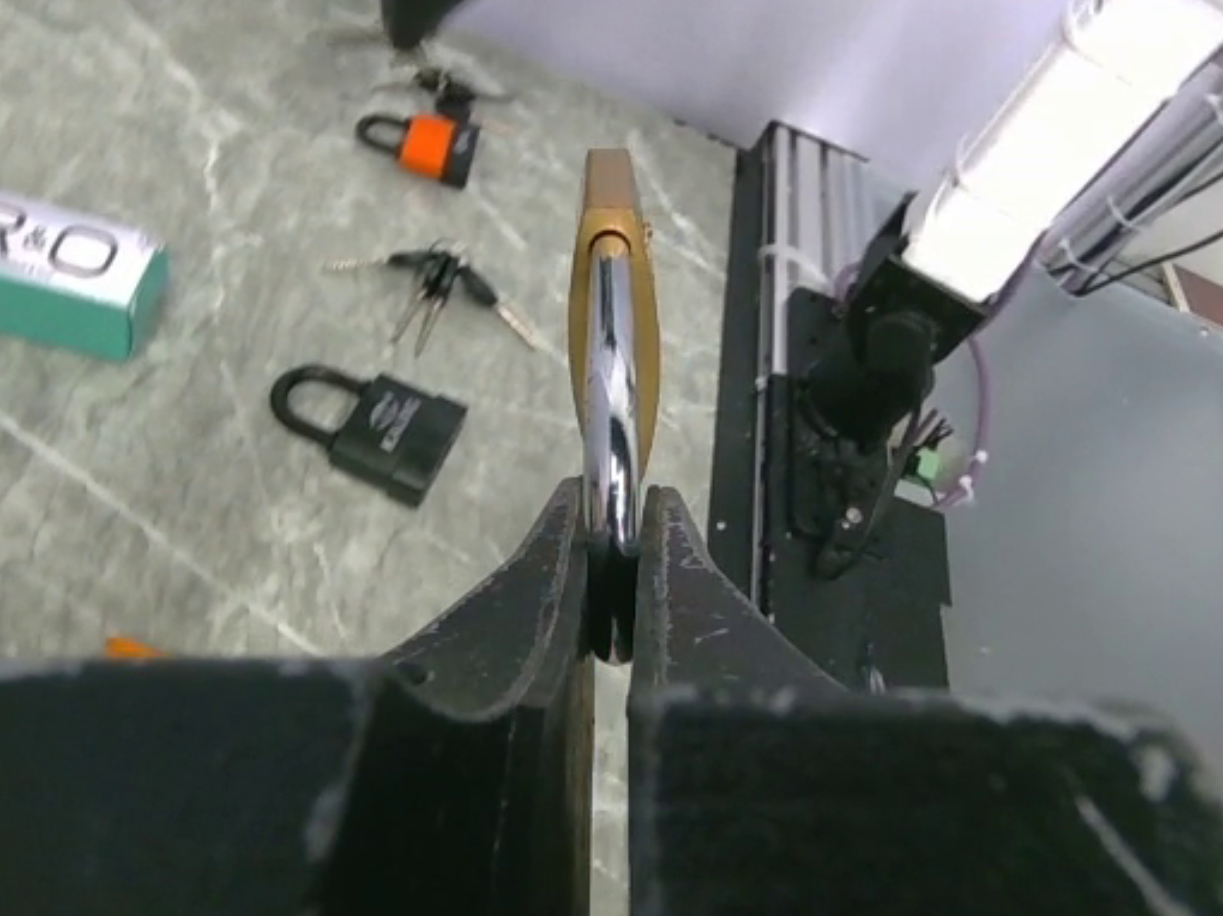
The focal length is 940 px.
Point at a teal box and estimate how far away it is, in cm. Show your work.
Location: (3, 262)
Opposite edges: (10, 331), (41, 203)
Apparent size = √((41 − 10)² + (331 − 203)²) = 132 px
True size ≈ 5.9 cm
Distance = focal length × true size / apparent size = 940 × 5.9 / 132 = 42.0 cm
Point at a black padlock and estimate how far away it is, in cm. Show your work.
Location: (396, 437)
Opposite edges: (278, 377), (443, 459)
Apparent size = √((443 − 278)² + (459 − 377)²) = 184 px
True size ≈ 9.1 cm
Distance = focal length × true size / apparent size = 940 × 9.1 / 184 = 46.5 cm
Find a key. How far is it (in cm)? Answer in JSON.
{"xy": [476, 286], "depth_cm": 53.6}
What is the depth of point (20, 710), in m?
0.034
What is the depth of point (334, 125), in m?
0.575
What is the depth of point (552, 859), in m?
0.066
